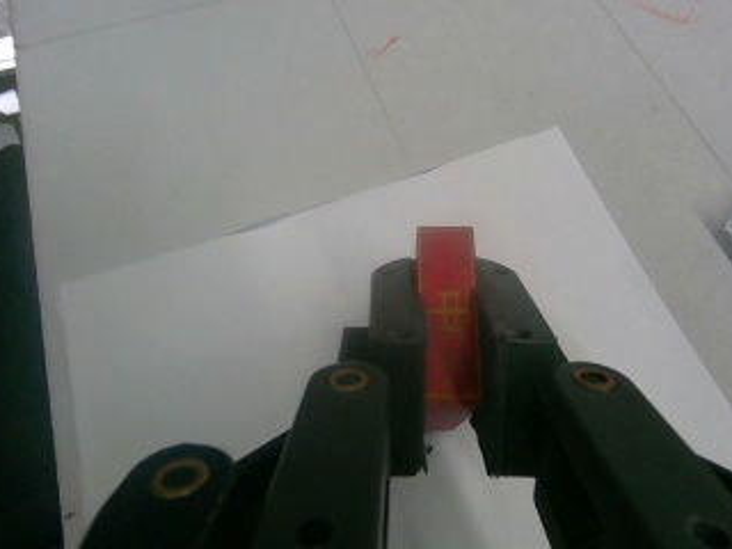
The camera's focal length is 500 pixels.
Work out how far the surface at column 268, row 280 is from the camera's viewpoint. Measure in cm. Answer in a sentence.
Its depth is about 13.5 centimeters.
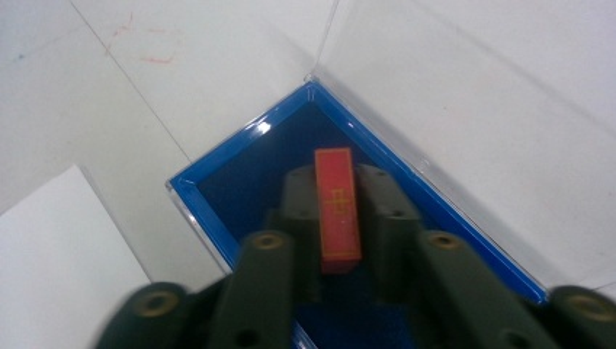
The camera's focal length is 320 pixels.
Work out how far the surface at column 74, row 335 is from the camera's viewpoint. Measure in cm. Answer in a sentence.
Its depth is about 12.8 centimeters.
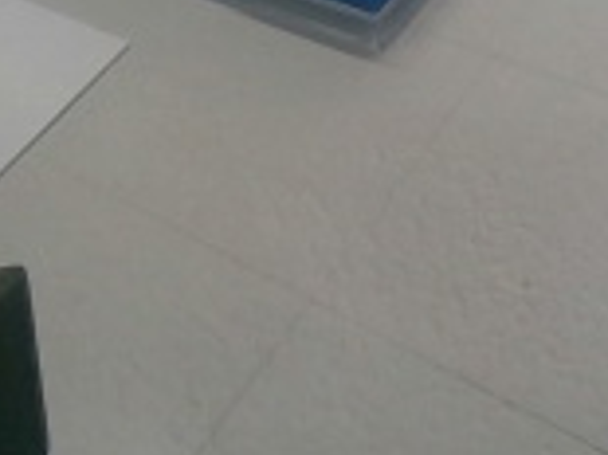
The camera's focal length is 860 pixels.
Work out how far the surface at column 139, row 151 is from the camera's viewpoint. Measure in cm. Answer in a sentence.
Its depth is about 24.9 centimeters.
